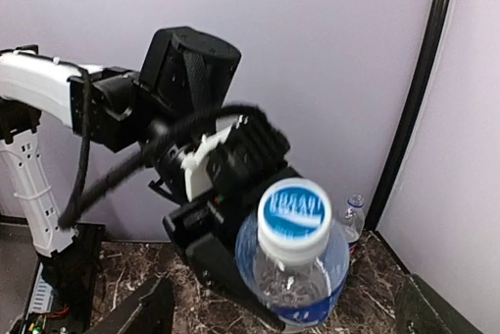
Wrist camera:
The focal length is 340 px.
Given a maximum fingertip travel of 80 millimeters, is the bottle near (290, 245) out of reach of the gripper?
a) No
b) Yes
-> a)
Is the white cap near (295, 206) close enough for the gripper's fingertips, given they can travel 60 millimeters at most?
a) No
b) Yes
-> b)
